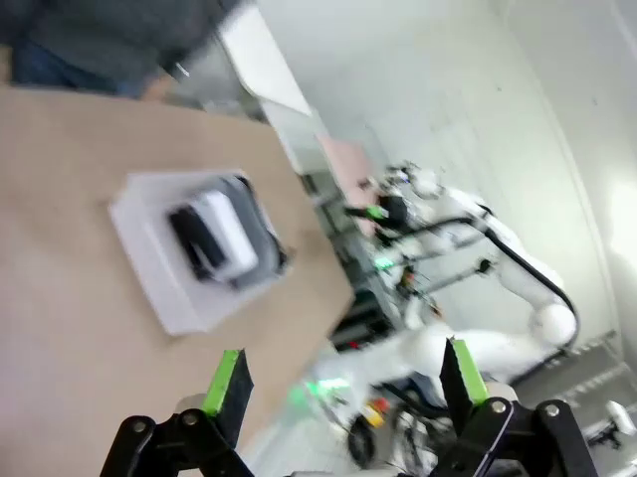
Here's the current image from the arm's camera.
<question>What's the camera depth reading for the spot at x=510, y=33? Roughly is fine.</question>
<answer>110in</answer>
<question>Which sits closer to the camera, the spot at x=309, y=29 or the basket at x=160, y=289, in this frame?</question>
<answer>The basket at x=160, y=289</answer>
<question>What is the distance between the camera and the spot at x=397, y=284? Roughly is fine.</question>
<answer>86in</answer>
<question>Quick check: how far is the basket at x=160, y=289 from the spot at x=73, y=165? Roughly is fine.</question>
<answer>8in</answer>
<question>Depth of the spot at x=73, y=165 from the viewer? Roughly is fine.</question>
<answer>15in</answer>
